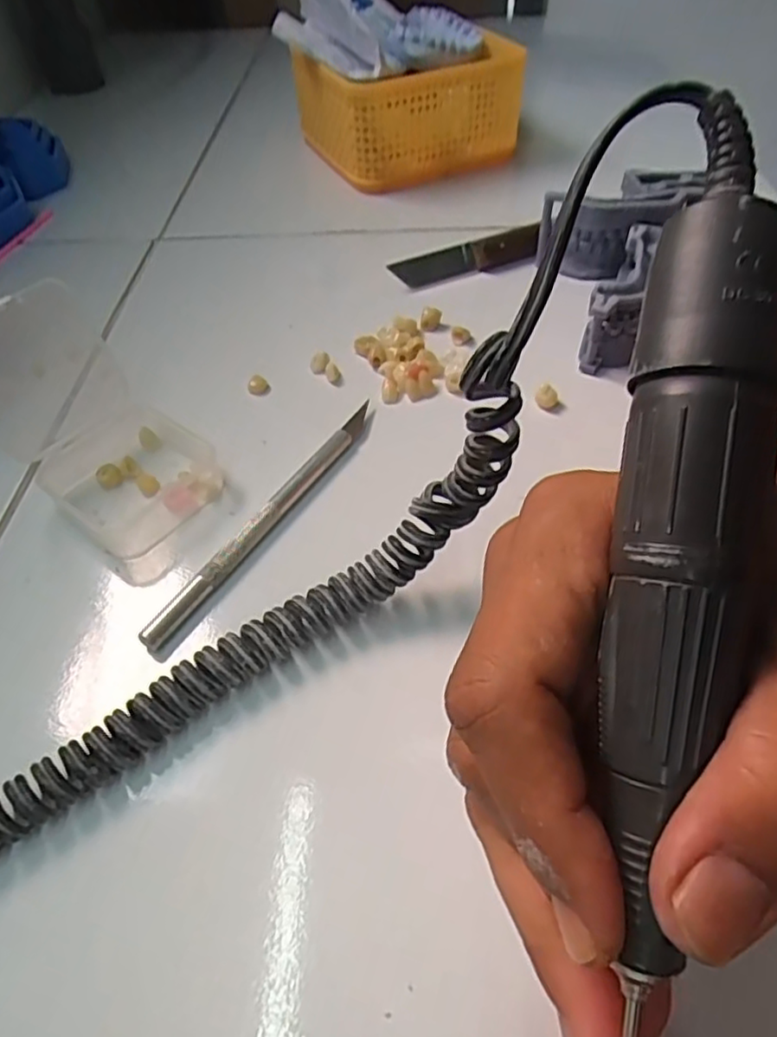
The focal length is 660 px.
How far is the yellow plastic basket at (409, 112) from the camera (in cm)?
45.7
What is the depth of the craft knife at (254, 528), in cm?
25.2
